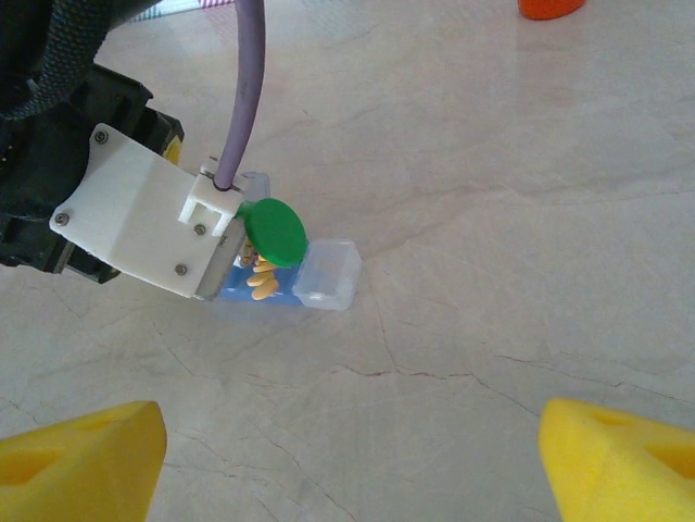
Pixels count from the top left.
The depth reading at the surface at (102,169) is 7.1 inches.
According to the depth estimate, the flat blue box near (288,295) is 9.5 inches from the camera.
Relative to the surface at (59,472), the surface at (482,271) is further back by 6.6 inches.
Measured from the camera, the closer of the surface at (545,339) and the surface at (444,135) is the surface at (545,339).
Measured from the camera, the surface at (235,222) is 8.1 inches away.
